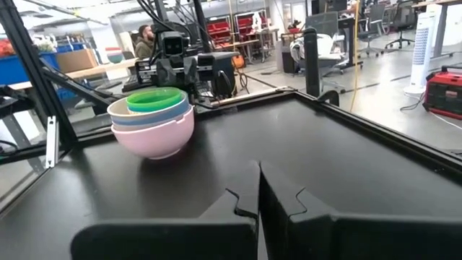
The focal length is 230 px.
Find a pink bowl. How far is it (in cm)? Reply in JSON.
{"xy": [154, 143], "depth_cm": 49.1}
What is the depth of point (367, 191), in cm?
35.7
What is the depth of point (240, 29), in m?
4.979
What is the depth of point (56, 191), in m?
0.503
